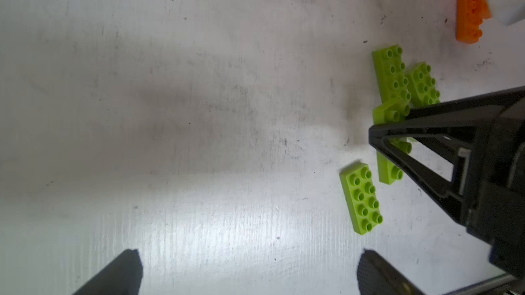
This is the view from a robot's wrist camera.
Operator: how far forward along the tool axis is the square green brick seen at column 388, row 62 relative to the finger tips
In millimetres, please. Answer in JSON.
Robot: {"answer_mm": 188}
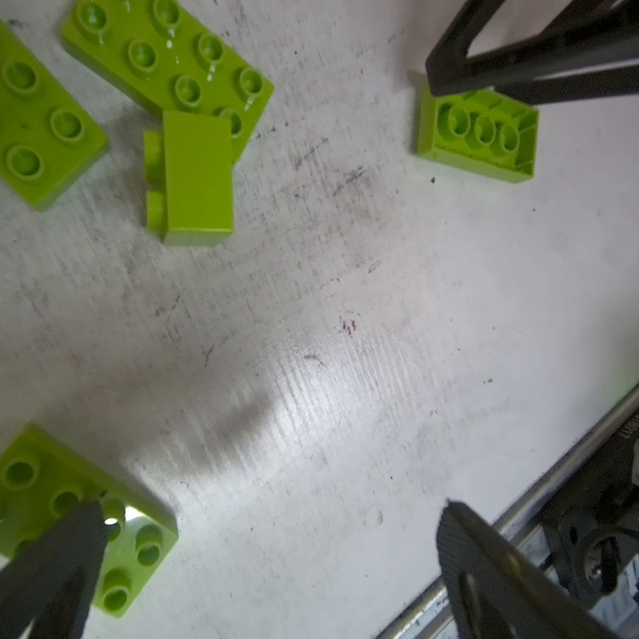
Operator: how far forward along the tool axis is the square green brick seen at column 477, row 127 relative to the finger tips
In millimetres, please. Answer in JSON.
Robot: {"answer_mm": 122}
